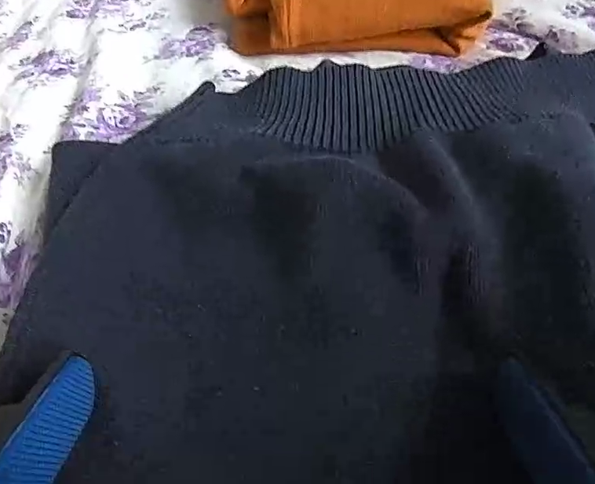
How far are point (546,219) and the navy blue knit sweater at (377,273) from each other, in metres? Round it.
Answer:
Around 0.06 meters.
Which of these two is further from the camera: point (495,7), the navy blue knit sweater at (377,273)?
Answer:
Point (495,7).
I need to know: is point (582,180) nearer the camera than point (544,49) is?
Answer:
Yes.
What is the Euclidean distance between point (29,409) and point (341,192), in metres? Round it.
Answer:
Around 0.11 meters.
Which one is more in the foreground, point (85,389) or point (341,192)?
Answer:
Point (85,389).
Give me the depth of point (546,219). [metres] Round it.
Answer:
Around 0.13 meters.
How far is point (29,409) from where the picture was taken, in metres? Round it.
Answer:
Around 0.09 meters.
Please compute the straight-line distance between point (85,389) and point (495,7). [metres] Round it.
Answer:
Around 0.32 meters.
